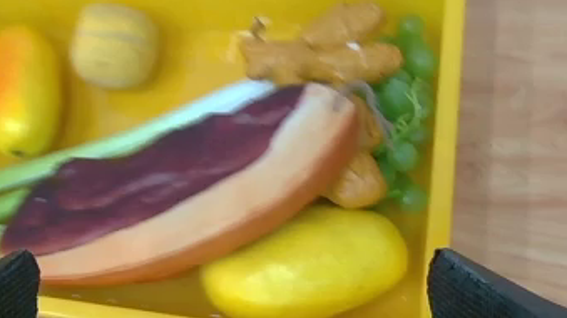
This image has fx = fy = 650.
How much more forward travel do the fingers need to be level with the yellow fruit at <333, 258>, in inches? About 4.7 inches.
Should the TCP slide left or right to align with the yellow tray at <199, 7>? Left.
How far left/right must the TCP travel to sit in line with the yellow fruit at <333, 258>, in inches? 2.1 inches to the right.
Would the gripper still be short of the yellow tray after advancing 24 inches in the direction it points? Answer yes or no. No.
